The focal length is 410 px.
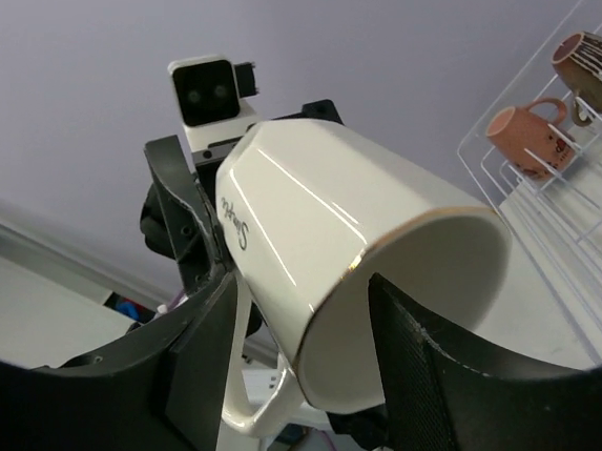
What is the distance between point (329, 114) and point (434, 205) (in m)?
0.17

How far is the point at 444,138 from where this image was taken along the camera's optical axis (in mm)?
628

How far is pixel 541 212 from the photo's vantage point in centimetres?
53.2

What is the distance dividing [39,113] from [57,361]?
1895 mm

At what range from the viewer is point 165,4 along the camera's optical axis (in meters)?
0.56

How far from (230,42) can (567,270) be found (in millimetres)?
515

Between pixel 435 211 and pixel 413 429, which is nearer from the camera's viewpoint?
pixel 413 429

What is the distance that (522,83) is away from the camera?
58.3cm

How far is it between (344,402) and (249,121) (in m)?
0.20

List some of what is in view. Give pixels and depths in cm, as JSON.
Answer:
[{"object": "brown ribbed cup", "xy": [596, 61], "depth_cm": 43.9}, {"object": "pink cup", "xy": [527, 134], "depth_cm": 48.7}]

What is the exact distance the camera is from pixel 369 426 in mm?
462

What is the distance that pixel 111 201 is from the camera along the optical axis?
0.71 meters

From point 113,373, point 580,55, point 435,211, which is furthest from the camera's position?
point 580,55

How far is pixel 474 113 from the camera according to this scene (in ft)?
1.99

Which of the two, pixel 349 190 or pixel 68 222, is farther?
pixel 68 222

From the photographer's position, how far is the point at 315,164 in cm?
14.4

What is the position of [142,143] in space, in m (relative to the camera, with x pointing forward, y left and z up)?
(0.654, 0.251, 0.130)

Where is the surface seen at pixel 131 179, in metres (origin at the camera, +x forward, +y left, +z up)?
(0.682, 0.279, 0.076)
